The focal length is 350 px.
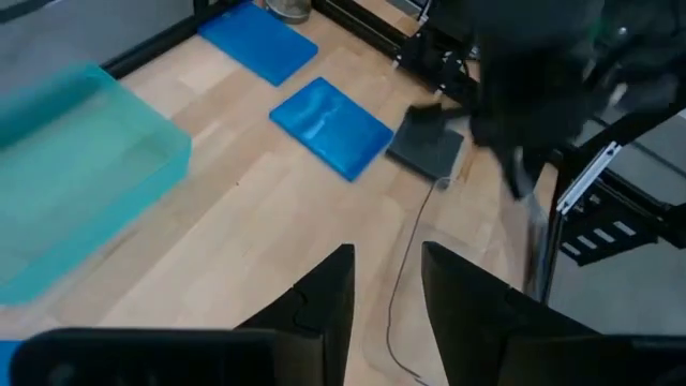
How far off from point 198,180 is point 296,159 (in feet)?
0.487

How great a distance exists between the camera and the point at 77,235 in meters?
0.354

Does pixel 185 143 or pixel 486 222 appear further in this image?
pixel 486 222

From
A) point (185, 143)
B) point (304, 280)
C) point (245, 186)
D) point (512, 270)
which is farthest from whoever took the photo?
point (512, 270)

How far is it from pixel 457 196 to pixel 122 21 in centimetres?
193.7

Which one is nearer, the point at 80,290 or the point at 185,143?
the point at 80,290

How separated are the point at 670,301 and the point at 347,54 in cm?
205.0

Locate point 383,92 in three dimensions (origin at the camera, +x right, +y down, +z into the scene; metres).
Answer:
(0.073, -0.206, 0.687)

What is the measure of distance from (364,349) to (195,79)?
48.8 centimetres

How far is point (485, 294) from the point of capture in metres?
0.069

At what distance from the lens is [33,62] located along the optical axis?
147.3 cm

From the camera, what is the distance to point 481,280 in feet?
0.249

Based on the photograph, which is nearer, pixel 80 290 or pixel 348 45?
pixel 80 290

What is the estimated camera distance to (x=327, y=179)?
55.0 cm

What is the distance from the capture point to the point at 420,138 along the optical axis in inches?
25.34

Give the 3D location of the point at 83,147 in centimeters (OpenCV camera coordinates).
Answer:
(-35.0, -6.6, 45.7)

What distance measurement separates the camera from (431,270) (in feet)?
0.302

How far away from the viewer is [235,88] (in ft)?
1.910

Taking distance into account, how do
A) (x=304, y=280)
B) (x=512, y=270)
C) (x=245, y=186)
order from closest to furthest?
1. (x=304, y=280)
2. (x=245, y=186)
3. (x=512, y=270)

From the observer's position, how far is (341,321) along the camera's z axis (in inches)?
3.03

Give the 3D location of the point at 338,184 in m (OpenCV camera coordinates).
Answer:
(-0.013, -0.019, 0.551)

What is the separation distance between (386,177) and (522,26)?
1.357 feet

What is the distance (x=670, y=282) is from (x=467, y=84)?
6.131ft
